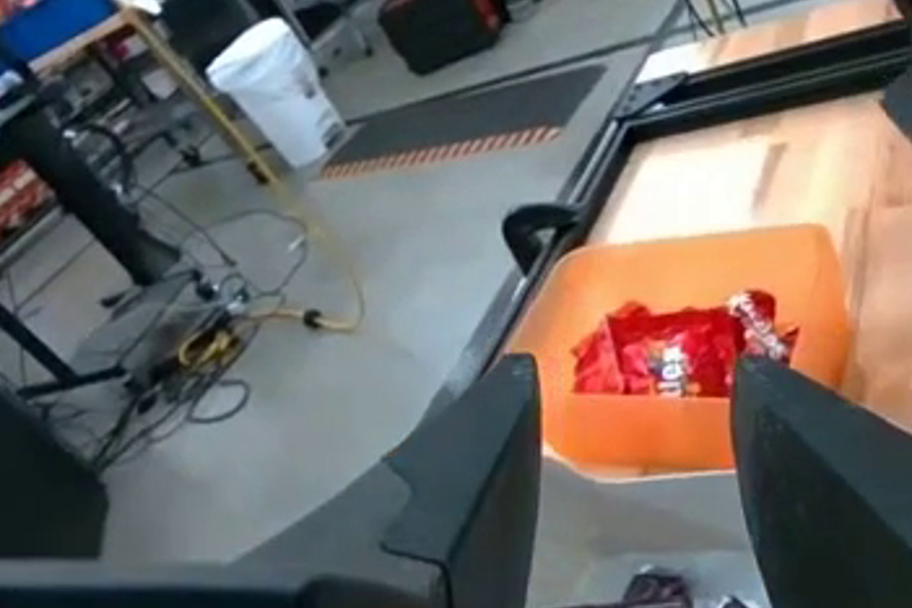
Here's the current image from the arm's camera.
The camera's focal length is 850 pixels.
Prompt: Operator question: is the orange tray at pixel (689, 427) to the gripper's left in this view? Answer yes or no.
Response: no

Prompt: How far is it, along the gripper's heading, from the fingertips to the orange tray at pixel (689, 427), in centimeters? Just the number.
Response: 26.2

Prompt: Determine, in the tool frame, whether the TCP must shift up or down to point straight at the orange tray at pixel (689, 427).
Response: down

